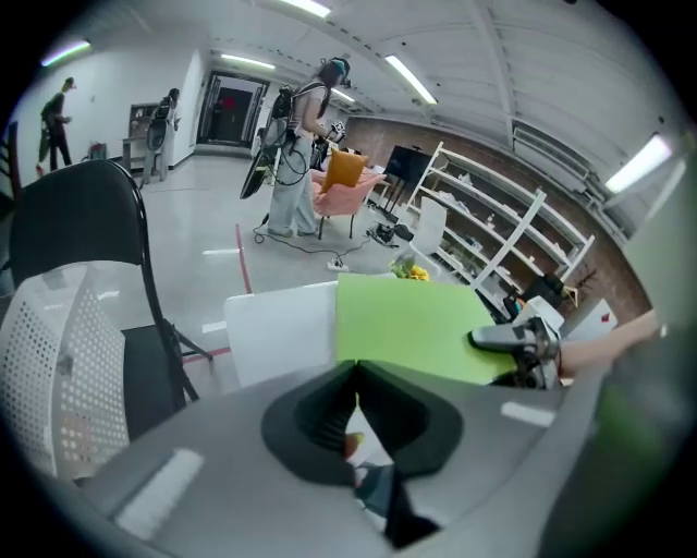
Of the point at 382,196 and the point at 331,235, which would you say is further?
the point at 382,196

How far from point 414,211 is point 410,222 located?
259mm

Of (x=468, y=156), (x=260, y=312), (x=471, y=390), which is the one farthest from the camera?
(x=468, y=156)

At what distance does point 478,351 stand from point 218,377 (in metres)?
0.884

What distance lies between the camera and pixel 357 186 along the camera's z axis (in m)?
1.573

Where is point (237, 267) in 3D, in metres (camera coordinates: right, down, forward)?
(-0.811, -0.082, 1.017)

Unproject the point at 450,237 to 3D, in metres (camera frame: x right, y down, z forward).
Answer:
(1.927, -0.842, 2.950)

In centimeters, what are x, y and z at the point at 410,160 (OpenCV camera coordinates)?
(128.5, -270.0, 316.0)

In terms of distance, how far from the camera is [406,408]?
0.221 ft

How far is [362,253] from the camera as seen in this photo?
6.153 ft

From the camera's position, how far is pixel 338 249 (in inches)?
67.93

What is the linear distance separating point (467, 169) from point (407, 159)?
1.344 meters

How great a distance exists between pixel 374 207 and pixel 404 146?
1.889 meters

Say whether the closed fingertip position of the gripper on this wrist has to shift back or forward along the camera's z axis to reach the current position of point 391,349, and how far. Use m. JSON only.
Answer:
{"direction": "forward", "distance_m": 0.049}

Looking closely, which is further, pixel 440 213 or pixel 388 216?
pixel 388 216

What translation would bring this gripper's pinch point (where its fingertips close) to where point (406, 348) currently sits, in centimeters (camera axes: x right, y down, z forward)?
(4.8, 1.9, 5.1)

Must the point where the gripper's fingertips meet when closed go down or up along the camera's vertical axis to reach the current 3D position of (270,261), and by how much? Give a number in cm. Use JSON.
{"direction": "up", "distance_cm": 19.5}

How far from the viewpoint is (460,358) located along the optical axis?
159 mm

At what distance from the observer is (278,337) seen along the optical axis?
380 mm

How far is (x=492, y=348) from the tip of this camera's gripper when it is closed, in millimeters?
181

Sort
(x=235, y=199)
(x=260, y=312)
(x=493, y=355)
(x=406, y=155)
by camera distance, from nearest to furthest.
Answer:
(x=493, y=355), (x=260, y=312), (x=235, y=199), (x=406, y=155)

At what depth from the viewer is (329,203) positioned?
154.9 centimetres

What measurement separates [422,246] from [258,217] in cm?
167.2

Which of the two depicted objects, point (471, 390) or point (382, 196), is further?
point (382, 196)

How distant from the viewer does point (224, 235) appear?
1187 mm

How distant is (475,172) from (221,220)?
13.622 feet

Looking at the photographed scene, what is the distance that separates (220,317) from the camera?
72.4 centimetres
